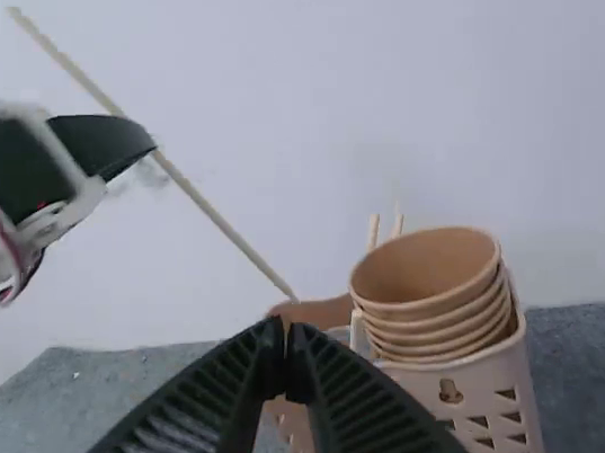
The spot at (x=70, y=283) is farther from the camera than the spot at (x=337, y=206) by 17.7 centimetres.
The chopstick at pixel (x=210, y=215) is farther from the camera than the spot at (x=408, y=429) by 47.3 centimetres.
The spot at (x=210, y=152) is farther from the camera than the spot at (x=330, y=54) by 8.5 centimetres.
